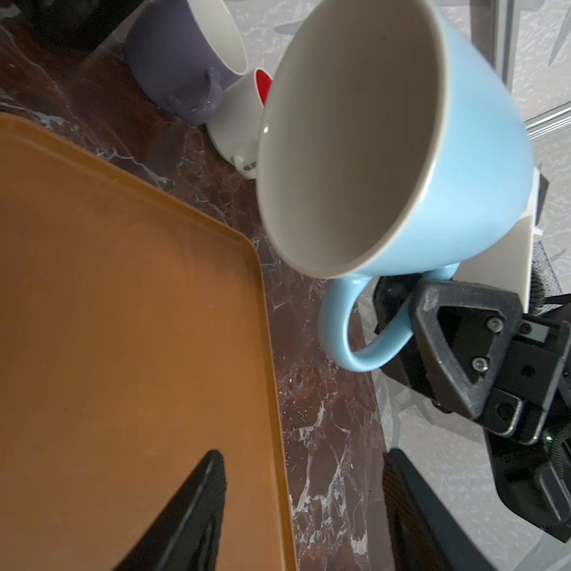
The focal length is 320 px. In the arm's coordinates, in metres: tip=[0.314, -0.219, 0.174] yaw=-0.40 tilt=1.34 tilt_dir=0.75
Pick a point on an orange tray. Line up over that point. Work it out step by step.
Orange tray: pixel (88, 353)
Going straight down, the gripper lands at: (16, 499)
Error right in the image ~ 0.006 m
Error up in the image ~ 0.073 m
Image right, in the arm's axes = (cos(yaw), sin(yaw)) = (cos(-0.40), sin(-0.40)) = (0.921, -0.389)
Image up, in the arm's axes = (-sin(yaw), cos(yaw)) = (0.389, 0.921)
Move = error right * image right + error up * image up = 0.006 * (0.921, -0.389) + 0.073 * (0.389, 0.921) = (0.034, 0.065) m
Goal = tip + move = (0.314, -0.219) + (0.034, 0.065) = (0.348, -0.154) m
Distance to move = sqrt(0.034**2 + 0.065**2) = 0.073 m
Lined up already (within 0.02 m)? 0.073 >= 0.02, so no
